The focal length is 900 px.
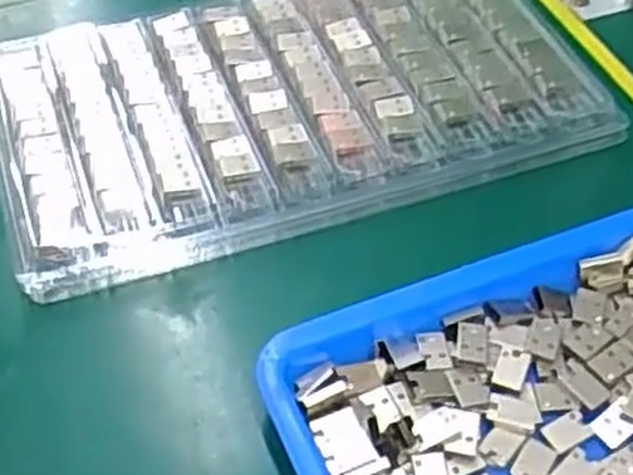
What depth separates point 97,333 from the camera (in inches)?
15.09

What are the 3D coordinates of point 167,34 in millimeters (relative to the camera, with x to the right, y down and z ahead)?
(-81, -110, 480)

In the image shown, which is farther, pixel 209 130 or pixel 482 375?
pixel 209 130

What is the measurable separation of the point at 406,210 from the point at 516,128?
70mm

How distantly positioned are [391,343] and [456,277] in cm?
3.8

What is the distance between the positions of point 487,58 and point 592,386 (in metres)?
0.185

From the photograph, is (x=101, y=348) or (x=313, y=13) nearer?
(x=101, y=348)

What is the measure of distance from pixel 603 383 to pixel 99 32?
30.5 cm

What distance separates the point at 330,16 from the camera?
0.486 m

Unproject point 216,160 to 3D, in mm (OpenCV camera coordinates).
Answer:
(-47, -37, 423)

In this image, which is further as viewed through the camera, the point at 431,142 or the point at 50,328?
the point at 431,142

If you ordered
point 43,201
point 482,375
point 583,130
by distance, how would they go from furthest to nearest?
point 583,130, point 43,201, point 482,375

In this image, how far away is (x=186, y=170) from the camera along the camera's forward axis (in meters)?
0.416

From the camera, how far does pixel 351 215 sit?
0.418m

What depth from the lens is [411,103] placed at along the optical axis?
444 millimetres

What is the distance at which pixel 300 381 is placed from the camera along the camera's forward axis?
0.353m

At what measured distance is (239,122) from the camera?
0.438 meters

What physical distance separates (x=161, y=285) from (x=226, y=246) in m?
0.034

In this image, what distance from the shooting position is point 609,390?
0.360 m

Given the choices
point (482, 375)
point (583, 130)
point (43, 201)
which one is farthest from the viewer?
point (583, 130)

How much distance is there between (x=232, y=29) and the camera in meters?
0.480

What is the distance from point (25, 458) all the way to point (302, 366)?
116 mm

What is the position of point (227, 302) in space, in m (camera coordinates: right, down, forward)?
(-0.039, 0.029, 0.396)
